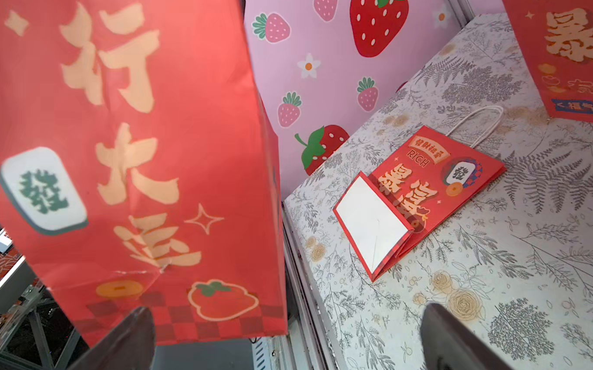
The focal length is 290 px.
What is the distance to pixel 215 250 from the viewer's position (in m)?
0.135

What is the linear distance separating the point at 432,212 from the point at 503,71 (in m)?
0.328

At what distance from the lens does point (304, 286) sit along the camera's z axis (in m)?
0.606

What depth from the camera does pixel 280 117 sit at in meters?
0.820

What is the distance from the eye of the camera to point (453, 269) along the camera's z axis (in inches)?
17.09

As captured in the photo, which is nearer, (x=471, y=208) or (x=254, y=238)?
(x=254, y=238)

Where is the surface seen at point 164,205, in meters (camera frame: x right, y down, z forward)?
(-0.054, 0.007, 0.119)

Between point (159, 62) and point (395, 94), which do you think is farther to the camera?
point (395, 94)

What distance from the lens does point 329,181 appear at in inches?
30.06

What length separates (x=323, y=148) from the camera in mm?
891

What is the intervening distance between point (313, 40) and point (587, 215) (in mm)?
626

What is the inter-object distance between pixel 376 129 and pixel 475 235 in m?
0.384

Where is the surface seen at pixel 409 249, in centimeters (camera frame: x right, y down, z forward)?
(18.2, 9.5, 49.3)

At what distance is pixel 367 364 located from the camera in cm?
43.9

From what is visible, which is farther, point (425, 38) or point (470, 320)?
point (425, 38)

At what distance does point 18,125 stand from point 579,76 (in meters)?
0.550

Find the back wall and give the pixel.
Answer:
[419,45]

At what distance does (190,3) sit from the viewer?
3.41 inches
